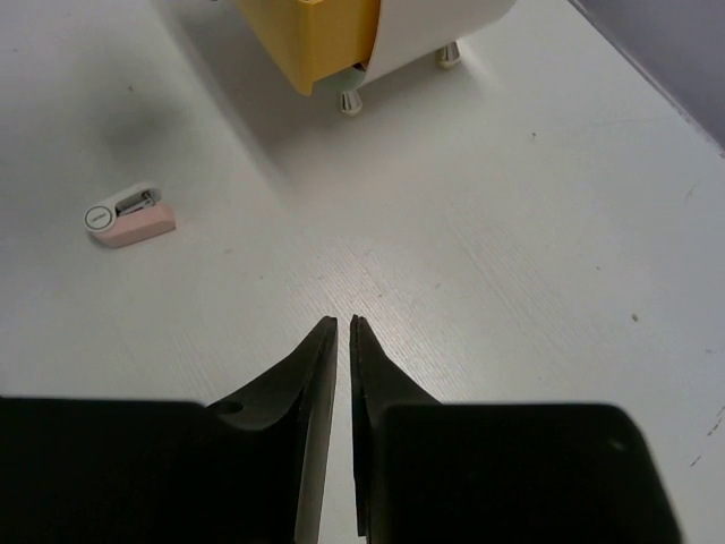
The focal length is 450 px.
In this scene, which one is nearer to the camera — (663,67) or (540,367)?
(540,367)

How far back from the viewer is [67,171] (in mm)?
399

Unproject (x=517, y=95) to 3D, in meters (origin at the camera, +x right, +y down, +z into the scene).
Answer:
(0.167, -0.198, 0.476)

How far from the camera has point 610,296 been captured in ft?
1.347

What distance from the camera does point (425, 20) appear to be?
33.7 centimetres

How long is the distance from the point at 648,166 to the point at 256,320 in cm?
42.9

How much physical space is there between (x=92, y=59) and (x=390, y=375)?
0.505 meters

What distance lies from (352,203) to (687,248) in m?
0.334

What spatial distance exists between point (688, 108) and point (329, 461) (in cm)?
54.7

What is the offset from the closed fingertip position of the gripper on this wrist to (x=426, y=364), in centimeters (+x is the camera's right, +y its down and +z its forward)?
(6.0, 5.5, 22.5)

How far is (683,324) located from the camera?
0.409m

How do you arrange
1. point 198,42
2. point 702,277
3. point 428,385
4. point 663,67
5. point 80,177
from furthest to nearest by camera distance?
point 663,67 > point 198,42 > point 702,277 > point 80,177 > point 428,385

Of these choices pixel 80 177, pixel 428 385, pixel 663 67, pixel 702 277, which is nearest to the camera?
pixel 428 385

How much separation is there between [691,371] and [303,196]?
0.387 meters

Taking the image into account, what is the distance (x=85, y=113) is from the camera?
420 mm

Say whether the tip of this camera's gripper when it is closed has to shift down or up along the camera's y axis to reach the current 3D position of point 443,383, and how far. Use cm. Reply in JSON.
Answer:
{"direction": "down", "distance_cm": 7.1}

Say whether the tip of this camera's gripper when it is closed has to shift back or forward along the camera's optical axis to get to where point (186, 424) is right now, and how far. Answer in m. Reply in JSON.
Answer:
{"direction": "back", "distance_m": 0.116}

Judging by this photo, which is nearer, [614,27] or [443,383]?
[443,383]

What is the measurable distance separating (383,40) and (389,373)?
11.77 inches

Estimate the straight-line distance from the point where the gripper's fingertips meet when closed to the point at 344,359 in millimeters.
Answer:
227

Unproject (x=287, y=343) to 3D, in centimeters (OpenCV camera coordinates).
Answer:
(-6.3, 5.4, 36.9)

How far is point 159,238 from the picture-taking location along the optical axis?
38.7cm

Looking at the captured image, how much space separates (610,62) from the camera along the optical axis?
19.83 inches

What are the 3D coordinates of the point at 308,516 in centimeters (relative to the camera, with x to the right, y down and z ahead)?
(-1.0, 4.4, 8.1)

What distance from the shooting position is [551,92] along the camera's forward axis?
0.482m

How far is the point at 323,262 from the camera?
15.54 inches

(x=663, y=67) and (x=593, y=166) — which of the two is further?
(x=663, y=67)
